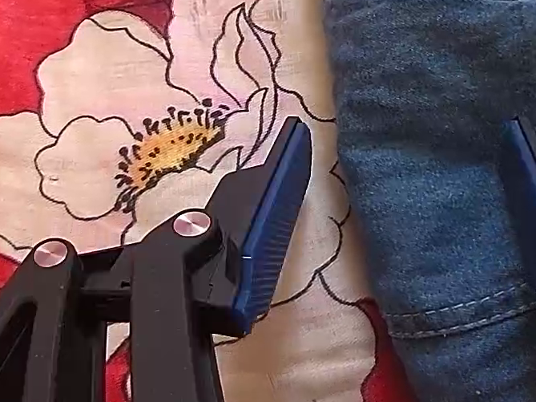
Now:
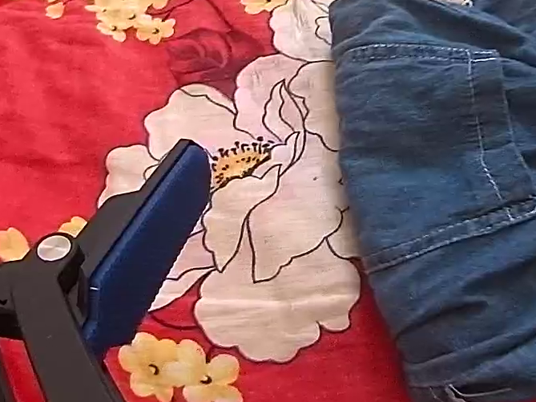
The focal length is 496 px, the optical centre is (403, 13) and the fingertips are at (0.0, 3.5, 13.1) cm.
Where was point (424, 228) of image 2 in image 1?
[493, 278]
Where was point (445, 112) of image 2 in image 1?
[508, 78]
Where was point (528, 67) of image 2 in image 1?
out of view
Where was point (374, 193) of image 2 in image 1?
[405, 213]
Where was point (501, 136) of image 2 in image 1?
out of view
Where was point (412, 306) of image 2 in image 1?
out of view
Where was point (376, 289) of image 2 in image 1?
[411, 365]
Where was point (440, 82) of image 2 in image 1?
[503, 29]
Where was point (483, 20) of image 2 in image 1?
out of view
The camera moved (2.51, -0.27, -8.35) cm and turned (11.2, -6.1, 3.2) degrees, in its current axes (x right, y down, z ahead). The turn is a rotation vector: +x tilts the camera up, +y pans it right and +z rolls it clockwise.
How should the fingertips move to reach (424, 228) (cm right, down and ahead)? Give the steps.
Match in image 1: (493, 278)
Lens distortion: significant, but it mostly cancels in the depth
Without the rotation = (493, 278) rotated by (-11.2, 6.1, -3.2) degrees = (586, 422)
Parallax in y = 422 - 228 = 194 px
Pixels from centre = 422 - 13 = 409 px
Depth = (focal length * move down - pixels from centre * move ahead) / parallax = (496 * (-0.27) - 409 * (-8.35)) / 194 = (-133.92 - (-3415.15)) / 194 = 3281.23 / 194 = 16.9 cm
Right of the camera ~ 0.8 cm
Down from the camera ~ 7.9 cm
Offset = (right, down, depth) - fingertips = (0.8, 7.9, 16.9) - (0.0, 3.5, 13.1) = (0.8, 4.4, 3.8) cm
If I closed now, would that point be between the fingertips? no
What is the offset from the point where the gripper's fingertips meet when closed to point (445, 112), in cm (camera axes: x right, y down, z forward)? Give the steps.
Match in image 1: (508, 78)
Lens distortion: small
Without the rotation = (508, 78) rotated by (-11.2, 6.1, -3.2) degrees = (578, 176)
Parallax in x = 578 - 445 = 133 px
Pixels from centre = 578 - 403 = 175 px
Depth = (focal length * move right - pixels from centre * move ahead) / parallax = (496 * 2.51 - 175 * (-8.35)) / 133 = (1244.96 - (-1461.25)) / 133 = 2706.21 / 133 = 20.3 cm
Right of the camera = (x - centre x) * depth / focal length = (445 - 403) * 20.3 / 496 = 1.7 cm
Down from the camera = (y - centre y) * depth / focal length = (112 - 13) * 20.3 / 496 = 4.1 cm
Offset = (right, down, depth) - fingertips = (1.7, 4.1, 20.3) - (0.0, 3.5, 13.1) = (1.7, 0.6, 7.2) cm
If I closed now, would that point be between the fingertips? no
